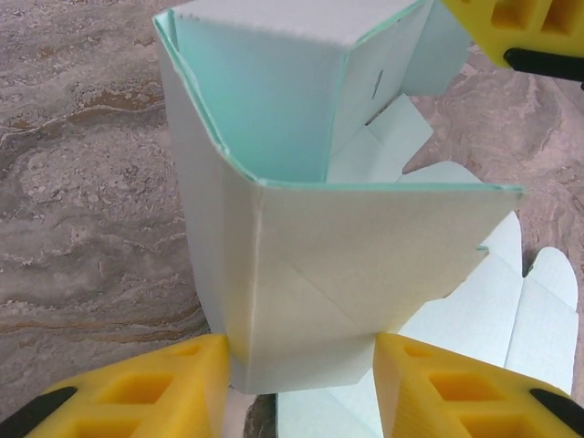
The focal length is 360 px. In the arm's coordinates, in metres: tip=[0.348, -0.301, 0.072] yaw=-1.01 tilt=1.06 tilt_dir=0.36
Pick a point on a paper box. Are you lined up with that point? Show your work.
Paper box: at (317, 255)
Where the gripper would land if lowered vertically: (301, 354)
Error right in the image ≈ -0.010 m (measured parallel to the ground, though from here the point appears right of the landing spot)
Error up in the image ≈ 0.008 m
Image right, in the arm's axes = (cos(yaw), sin(yaw)) = (cos(-1.01), sin(-1.01)) = (0.532, -0.847)
Image up, in the arm's axes = (-sin(yaw), cos(yaw)) = (0.847, 0.532)
Move = error right * image right + error up * image up = -0.010 * (0.532, -0.847) + 0.008 * (0.847, 0.532) = (0.001, 0.013) m
Goal = tip + move = (0.348, -0.301) + (0.001, 0.013) = (0.349, -0.288) m
Length of the move = sqrt(0.001^2 + 0.013^2) = 0.013 m
Lined up (within 0.02 m)? 0.013 < 0.02, so yes
